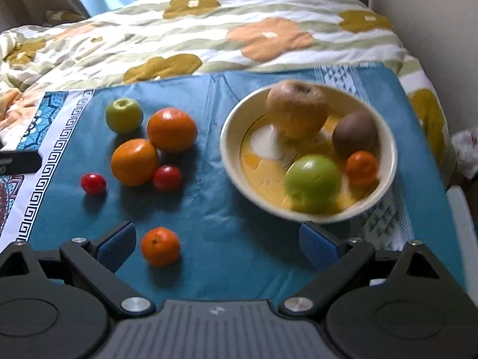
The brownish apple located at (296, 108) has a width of 7.1 cm.
